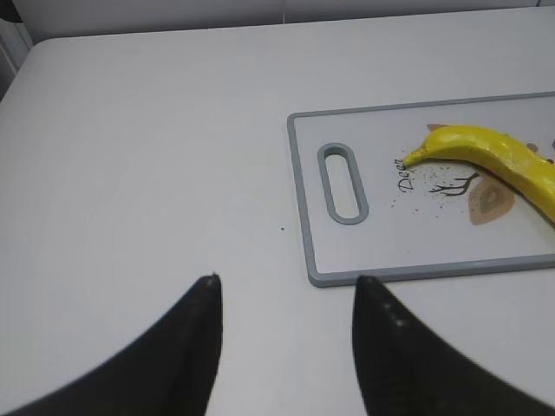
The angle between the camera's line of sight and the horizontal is 53°.
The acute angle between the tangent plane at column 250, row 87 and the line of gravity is 90°.
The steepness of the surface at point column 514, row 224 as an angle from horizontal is 2°.
